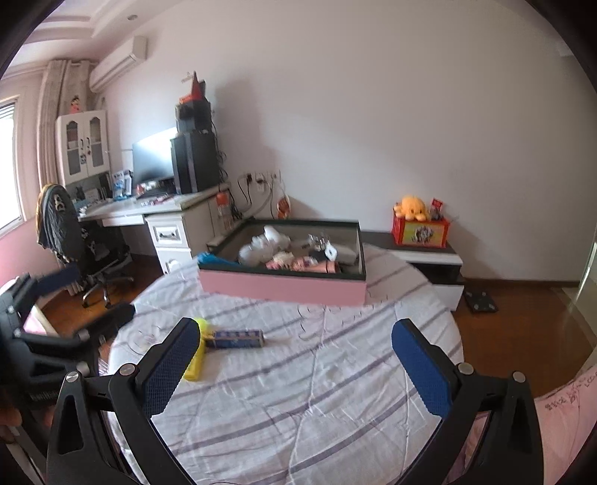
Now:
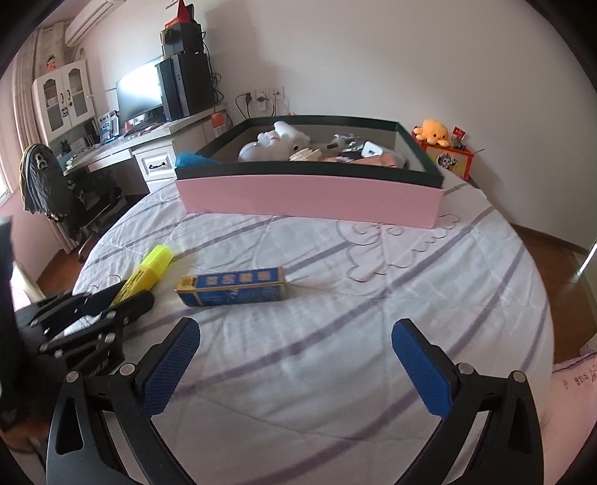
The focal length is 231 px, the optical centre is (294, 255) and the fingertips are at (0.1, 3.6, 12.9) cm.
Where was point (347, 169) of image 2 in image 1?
[303, 274]
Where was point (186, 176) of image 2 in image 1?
[204, 268]
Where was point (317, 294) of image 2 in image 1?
[280, 345]
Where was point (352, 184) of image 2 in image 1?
[308, 283]
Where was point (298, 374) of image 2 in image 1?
[265, 381]
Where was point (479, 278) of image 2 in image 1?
[387, 336]
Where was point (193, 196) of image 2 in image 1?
[208, 282]
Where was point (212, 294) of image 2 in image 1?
[223, 341]
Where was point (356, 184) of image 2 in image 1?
[310, 283]
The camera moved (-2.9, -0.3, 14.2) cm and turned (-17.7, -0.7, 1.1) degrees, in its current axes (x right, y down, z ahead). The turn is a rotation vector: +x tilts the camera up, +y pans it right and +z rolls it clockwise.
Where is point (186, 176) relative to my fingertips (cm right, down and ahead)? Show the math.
Same point in image 1: (204, 268)
Lens distortion: too large to triangulate
Estimated depth ≈ 22.0 cm
Right of the camera ≈ -11.6 cm
Down from the camera ≈ -8.6 cm
From the fingertips = (right, down, depth) - fingertips = (-11.6, -8.6, 22.0) - (0.1, 3.6, 12.9) = (-11.7, -12.2, 9.1) cm
Is that point where the fingertips would close? no
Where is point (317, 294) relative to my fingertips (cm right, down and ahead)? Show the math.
Same point in image 1: (280, 345)
Lens distortion: small
Without the rotation = (280, 345) rotated by (17.7, 0.7, -1.1) degrees = (285, 270)
Shift in x = 285 - 317 = -32 px
Pixels from centre = 285 - 294 = -9 px
Depth = (focal length · move right - pixels from centre · move ahead) / shift = (231 · (-2.9) - (-9) · 14.2) / (-32) = (-669.9 - (-127.8)) / (-32) = -542.1 / (-32) = 16.9 cm
Right of the camera = (x - centre x) · depth / focal length = (317 - 294) · 16.9 / 231 = 1.7 cm
Down from the camera = (y - centre y) · depth / focal length = (294 - 255) · 16.9 / 231 = 2.9 cm
From the fingertips = (right, down, depth) - fingertips = (1.7, 2.9, 16.9) - (0.1, 3.6, 12.9) = (1.6, -0.7, 4.0) cm
Is that point where the fingertips would close? no
